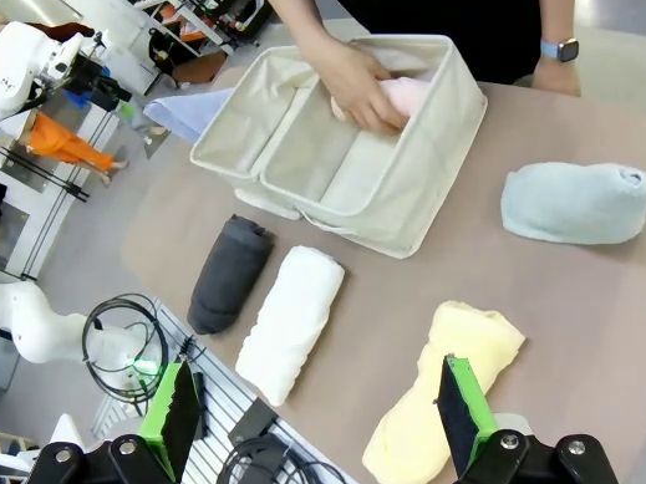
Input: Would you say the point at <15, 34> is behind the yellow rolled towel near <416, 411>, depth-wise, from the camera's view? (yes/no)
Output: Yes
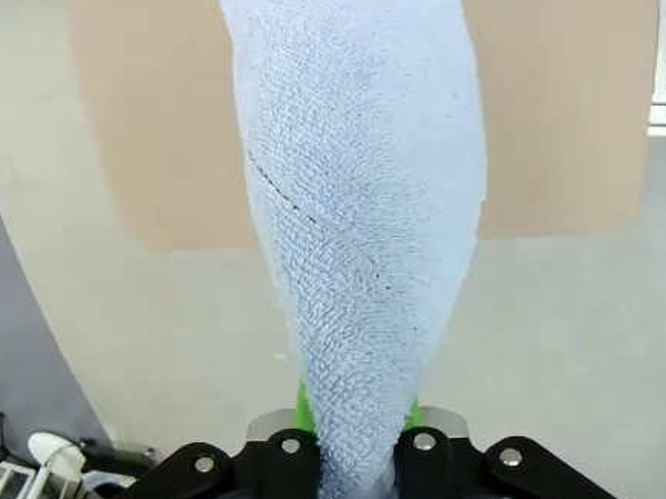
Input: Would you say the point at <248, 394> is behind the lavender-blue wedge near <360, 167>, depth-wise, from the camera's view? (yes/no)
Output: Yes
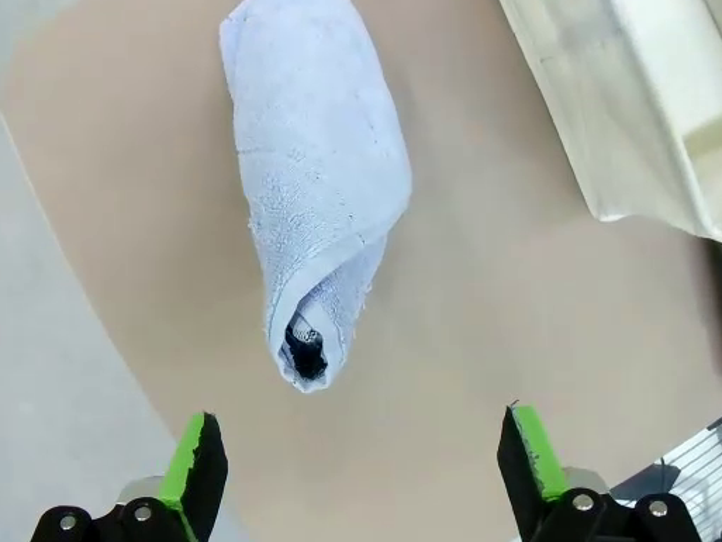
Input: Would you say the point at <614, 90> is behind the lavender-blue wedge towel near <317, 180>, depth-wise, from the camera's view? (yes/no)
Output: Yes
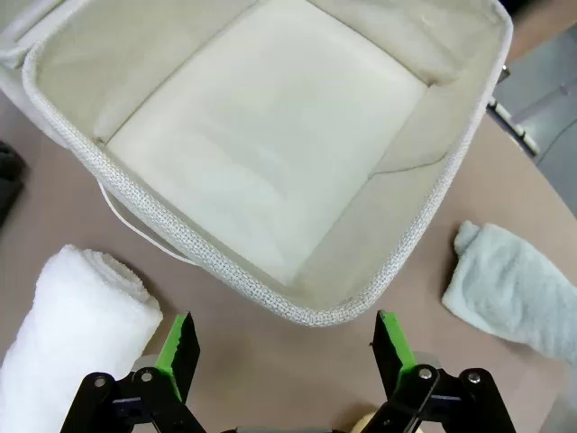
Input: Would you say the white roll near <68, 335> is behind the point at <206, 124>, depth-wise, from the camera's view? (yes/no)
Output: No
